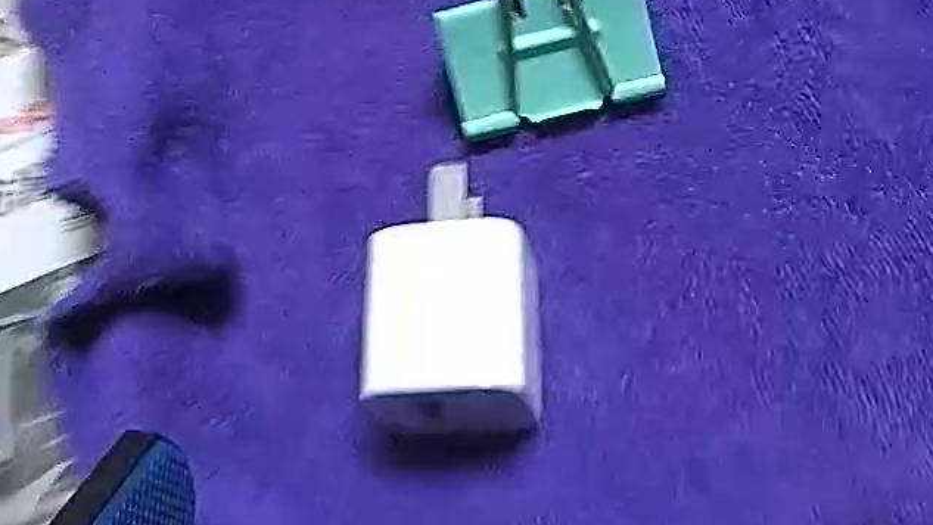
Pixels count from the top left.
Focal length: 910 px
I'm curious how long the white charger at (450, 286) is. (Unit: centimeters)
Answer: 4.8 centimeters or so.
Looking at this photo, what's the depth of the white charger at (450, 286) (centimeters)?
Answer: Roughly 14.1 centimeters.
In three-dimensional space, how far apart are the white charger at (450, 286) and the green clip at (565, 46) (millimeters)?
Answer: 59 millimeters or so.
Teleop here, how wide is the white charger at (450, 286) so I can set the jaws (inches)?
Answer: It measures about 1.1 inches.
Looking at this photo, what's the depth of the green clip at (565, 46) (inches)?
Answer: The green clip at (565, 46) sits about 7.0 inches away.
